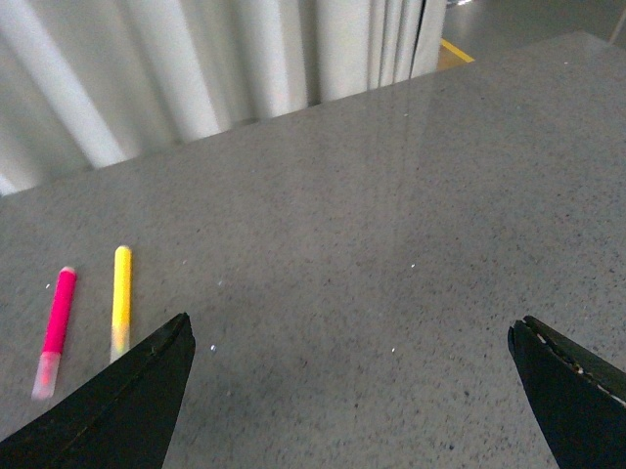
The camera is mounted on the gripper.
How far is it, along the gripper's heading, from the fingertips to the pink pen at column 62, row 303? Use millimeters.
Roughly 219 millimeters.
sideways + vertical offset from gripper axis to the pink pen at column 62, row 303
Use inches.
Left by 10.0 inches, down by 6.8 inches.
